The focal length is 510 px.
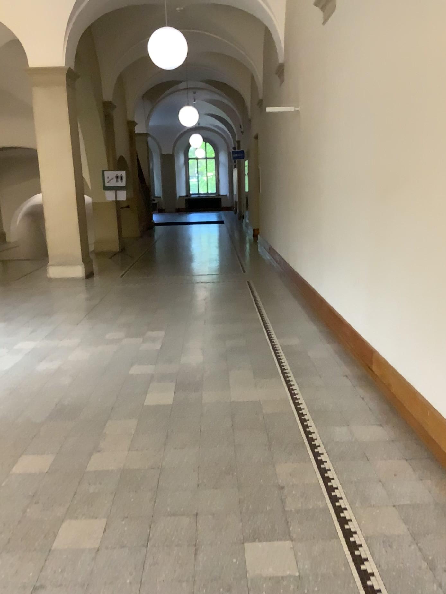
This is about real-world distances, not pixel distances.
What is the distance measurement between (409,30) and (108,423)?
296 centimetres

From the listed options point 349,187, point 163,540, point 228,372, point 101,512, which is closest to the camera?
point 163,540

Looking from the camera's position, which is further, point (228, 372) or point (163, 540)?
point (228, 372)

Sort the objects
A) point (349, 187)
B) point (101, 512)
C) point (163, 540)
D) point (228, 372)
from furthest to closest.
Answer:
point (349, 187) → point (228, 372) → point (101, 512) → point (163, 540)

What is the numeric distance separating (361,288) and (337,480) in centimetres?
194

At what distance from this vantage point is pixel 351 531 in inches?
86.3

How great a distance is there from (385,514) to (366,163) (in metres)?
2.55

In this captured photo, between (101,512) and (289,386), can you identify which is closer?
(101,512)

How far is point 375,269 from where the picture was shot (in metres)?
3.75

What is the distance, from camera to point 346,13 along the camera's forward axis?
4.26 metres

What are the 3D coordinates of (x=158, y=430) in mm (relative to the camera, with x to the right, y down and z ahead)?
(-389, 810, 3146)

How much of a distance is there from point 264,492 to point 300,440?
1.87ft

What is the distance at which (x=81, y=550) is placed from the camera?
2.14 meters

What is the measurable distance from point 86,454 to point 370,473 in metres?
1.53

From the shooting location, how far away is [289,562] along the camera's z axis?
2.03 meters

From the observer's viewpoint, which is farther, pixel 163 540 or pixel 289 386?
pixel 289 386

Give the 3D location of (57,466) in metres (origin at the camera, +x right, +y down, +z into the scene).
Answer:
(-0.88, 0.90, 2.76)

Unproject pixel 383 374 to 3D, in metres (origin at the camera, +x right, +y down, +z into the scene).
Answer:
(1.10, 0.53, 3.53)

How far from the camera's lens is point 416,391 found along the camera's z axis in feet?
9.96

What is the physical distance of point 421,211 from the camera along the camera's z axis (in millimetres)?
2901

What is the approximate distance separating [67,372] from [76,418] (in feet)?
2.90

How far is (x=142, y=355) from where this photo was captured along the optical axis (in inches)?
177

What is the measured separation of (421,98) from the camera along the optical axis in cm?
282
